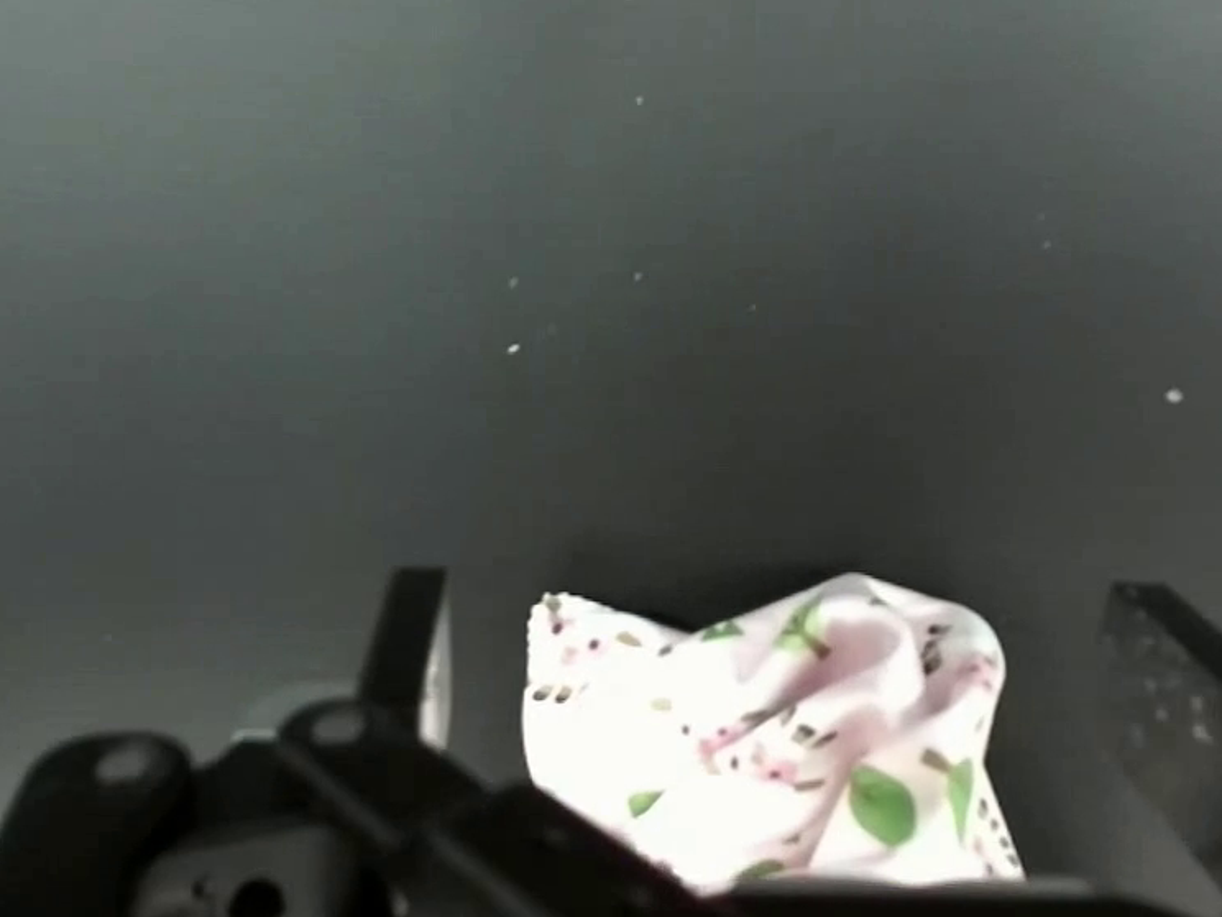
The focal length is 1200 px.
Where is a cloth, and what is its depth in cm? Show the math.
Location: (761, 741)
Endpoints: (526, 752), (990, 723)
Apparent size = √((990 - 526)² + (752 - 723)²) = 465 px
Real size ≈ 9.1 cm
Distance = focal length × real size / apparent size = 1200 × 9.1 / 465 = 23.5 cm
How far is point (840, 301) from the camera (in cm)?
22.2
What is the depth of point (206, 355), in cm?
25.1
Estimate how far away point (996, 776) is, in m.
0.249
